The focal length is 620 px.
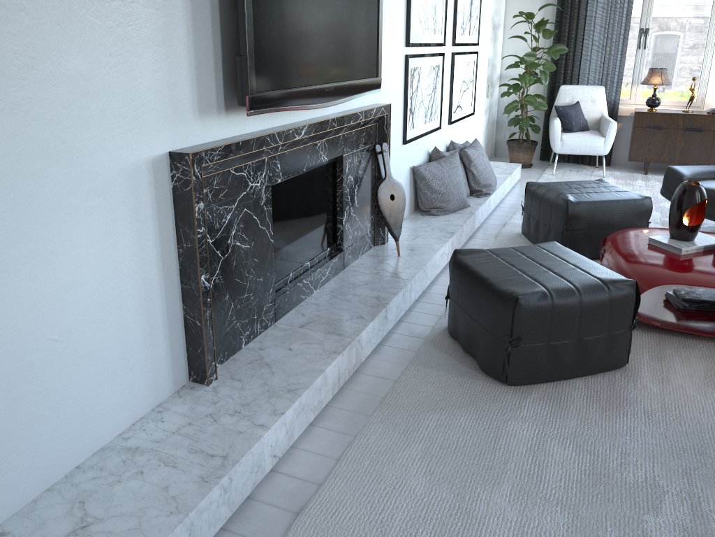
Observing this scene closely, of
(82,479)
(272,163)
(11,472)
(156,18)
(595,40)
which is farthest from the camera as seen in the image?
(595,40)

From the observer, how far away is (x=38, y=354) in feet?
4.87

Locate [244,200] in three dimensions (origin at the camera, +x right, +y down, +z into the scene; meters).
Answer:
(-0.40, -0.15, 2.16)

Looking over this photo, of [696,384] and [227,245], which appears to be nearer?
[227,245]

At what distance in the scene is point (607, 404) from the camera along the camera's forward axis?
2.21 m

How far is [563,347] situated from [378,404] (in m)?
0.72

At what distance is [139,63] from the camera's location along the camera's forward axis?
1670 millimetres

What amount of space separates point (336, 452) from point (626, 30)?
5.64m

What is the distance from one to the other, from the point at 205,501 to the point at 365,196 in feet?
6.38

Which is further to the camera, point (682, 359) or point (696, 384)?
point (682, 359)

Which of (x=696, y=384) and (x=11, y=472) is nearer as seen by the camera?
(x=11, y=472)

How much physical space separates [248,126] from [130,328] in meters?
0.83

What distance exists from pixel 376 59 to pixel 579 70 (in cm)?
424

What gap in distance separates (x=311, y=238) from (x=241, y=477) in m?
1.29

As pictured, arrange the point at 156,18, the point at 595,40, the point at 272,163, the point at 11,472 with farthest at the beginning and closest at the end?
the point at 595,40 > the point at 272,163 > the point at 156,18 > the point at 11,472

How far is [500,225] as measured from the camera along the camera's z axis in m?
4.38

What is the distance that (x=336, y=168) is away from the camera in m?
2.92

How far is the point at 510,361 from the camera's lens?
228 cm

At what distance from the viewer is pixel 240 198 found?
2141 mm

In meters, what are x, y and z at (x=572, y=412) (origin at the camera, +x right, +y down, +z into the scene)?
(0.75, 0.59, 2.16)

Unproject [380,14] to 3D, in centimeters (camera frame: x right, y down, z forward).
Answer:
(11, -106, 285)

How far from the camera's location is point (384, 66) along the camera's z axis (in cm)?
332

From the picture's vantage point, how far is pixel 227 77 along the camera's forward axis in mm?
2039
